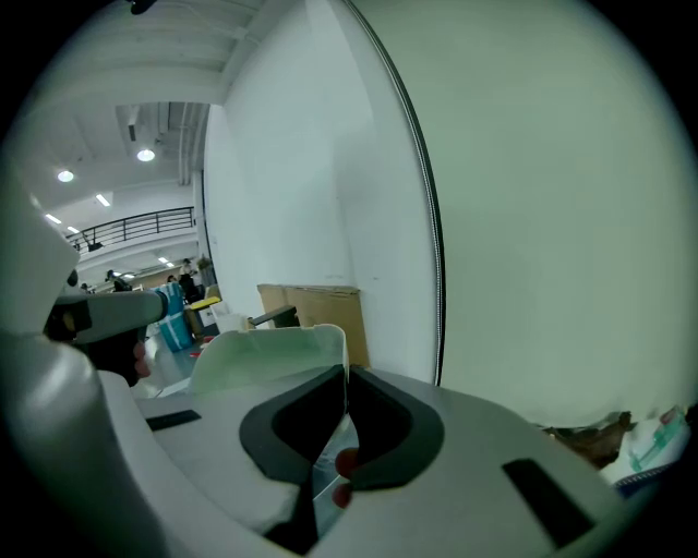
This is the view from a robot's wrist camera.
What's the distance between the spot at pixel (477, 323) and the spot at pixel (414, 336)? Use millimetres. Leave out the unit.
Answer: 203
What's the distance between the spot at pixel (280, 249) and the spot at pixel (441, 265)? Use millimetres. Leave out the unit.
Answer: 496
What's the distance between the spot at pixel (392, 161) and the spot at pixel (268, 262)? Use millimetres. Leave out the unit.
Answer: 577
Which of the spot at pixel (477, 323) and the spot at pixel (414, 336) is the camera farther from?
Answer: spot at pixel (477, 323)
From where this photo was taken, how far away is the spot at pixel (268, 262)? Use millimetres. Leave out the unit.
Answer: 633
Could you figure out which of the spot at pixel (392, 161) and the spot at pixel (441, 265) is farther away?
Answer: spot at pixel (441, 265)
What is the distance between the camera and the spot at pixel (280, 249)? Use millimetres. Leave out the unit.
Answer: 538
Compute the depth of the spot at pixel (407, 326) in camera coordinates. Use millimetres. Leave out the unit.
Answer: 269
